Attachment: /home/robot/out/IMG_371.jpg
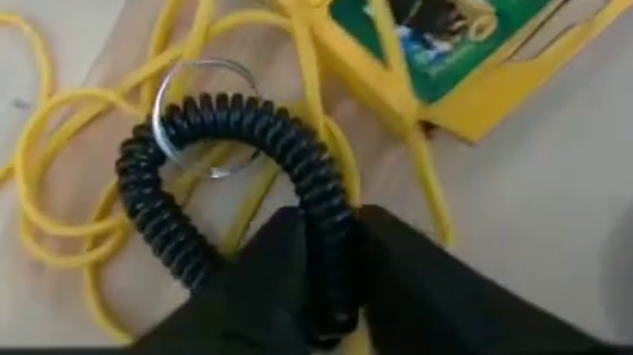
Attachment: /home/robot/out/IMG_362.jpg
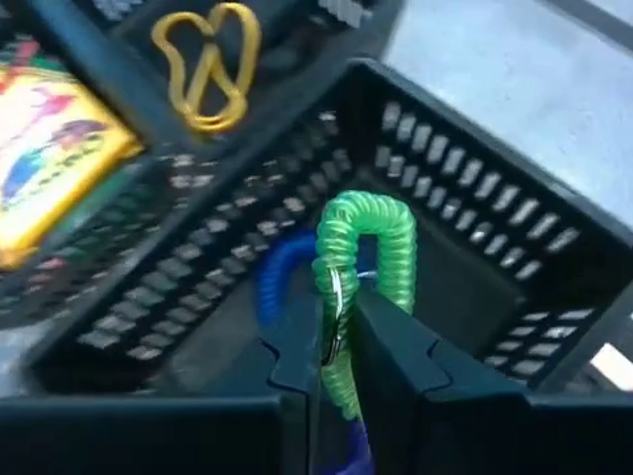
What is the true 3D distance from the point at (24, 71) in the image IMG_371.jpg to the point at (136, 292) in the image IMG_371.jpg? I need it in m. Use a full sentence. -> In the real scene, the point at (24, 71) in the image IMG_371.jpg and the point at (136, 292) in the image IMG_371.jpg are separated by 0.064 m, point to point.
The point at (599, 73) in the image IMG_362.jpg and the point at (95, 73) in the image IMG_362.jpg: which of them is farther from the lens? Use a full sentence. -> Comparing the point at (95, 73) in the image IMG_362.jpg and the point at (599, 73) in the image IMG_362.jpg, the more distant object is the point at (599, 73) in the image IMG_362.jpg.
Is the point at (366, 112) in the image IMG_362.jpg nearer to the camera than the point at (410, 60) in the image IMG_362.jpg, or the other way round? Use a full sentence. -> Between the point at (410, 60) in the image IMG_362.jpg and the point at (366, 112) in the image IMG_362.jpg, the one more in the foreground is the point at (366, 112) in the image IMG_362.jpg.
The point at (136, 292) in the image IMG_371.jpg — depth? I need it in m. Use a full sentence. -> The estimated depth of the point at (136, 292) in the image IMG_371.jpg from the camera is 0.115 m.
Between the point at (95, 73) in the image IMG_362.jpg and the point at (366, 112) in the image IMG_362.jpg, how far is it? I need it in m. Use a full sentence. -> The direct distance between the point at (366, 112) in the image IMG_362.jpg and the point at (95, 73) in the image IMG_362.jpg works out to 0.117 m.
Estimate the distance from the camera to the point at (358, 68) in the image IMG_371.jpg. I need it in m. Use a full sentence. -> From the lens, the point at (358, 68) in the image IMG_371.jpg is about 0.111 m away.
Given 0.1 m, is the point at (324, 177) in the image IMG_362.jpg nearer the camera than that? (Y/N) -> N
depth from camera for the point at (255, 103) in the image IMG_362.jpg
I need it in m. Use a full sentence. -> Looking through the camera, the point at (255, 103) in the image IMG_362.jpg is about 0.206 m away.
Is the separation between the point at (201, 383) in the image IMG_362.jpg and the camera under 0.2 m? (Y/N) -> Y
